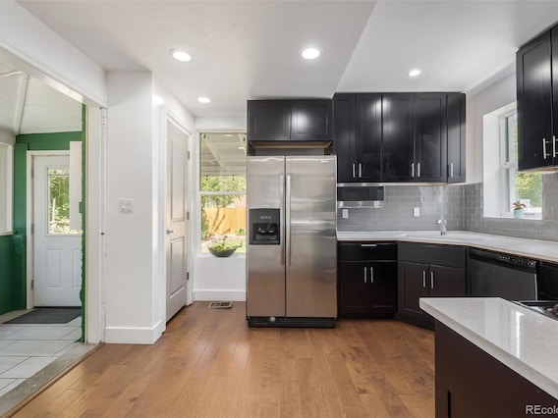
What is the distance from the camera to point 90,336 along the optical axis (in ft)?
8.88

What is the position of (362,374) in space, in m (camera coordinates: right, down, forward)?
(0.62, 1.22, 2.26)

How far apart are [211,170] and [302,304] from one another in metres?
2.15

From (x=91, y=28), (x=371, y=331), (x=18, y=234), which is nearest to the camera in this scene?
(x=91, y=28)

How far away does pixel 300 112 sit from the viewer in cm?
336

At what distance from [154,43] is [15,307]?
3718 millimetres

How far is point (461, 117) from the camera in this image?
11.7ft

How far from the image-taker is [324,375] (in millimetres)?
2239

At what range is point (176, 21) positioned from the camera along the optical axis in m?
1.95

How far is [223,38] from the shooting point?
215 centimetres

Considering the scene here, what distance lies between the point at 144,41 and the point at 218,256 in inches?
103

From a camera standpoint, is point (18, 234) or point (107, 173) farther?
point (18, 234)

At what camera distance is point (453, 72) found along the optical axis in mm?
2999

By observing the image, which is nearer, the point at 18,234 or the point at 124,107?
the point at 124,107

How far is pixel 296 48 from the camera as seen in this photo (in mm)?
2283

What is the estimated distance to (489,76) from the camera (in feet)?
10.1

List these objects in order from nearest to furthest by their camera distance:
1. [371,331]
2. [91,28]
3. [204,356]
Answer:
1. [91,28]
2. [204,356]
3. [371,331]

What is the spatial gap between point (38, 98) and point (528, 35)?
189 inches

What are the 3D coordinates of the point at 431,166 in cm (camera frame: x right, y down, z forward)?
(176, -49, 355)

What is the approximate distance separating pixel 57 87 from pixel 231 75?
1.36m

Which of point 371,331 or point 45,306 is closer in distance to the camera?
point 371,331

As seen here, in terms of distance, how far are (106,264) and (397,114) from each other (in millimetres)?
3417

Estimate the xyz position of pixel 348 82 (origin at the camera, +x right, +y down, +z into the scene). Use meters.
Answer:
(0.73, -1.34, 3.26)
